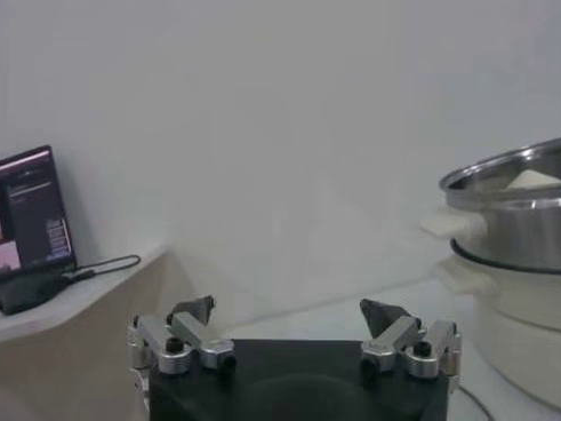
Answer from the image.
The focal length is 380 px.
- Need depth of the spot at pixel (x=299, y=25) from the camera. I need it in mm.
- Approx. 678 mm
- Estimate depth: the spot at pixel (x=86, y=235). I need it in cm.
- Approx. 77.7 cm
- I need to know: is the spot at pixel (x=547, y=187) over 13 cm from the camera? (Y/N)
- Y
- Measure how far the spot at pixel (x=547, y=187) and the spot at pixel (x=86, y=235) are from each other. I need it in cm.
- Approx. 78.5 cm
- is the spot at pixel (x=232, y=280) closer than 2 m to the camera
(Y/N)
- Y
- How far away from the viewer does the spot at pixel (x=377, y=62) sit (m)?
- Approx. 0.675 m
